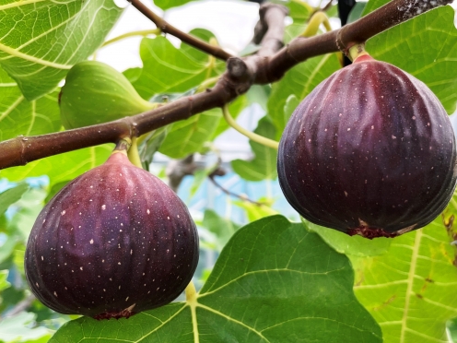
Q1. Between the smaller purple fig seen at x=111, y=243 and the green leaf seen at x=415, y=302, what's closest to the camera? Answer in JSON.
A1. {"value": "smaller purple fig"}

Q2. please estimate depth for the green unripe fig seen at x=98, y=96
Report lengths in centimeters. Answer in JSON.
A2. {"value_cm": 31.6}

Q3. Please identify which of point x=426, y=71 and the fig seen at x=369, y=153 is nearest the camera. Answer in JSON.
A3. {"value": "fig seen at x=369, y=153"}

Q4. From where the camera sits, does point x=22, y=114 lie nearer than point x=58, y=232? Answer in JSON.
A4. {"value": false}

